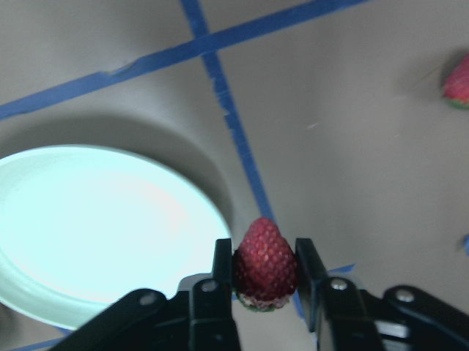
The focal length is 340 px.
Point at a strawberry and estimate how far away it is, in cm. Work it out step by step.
Pixel: (265, 264)
Edges: (265, 217), (265, 311)
Span in pixels = 311 - 217 = 94 px
Actual span ≈ 3.7 cm
Depth = focal length × actual span / span in pixels = 340 × 3.7 / 94 = 13.4 cm
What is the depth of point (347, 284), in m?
0.109
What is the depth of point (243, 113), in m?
0.223
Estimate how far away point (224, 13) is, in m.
0.187
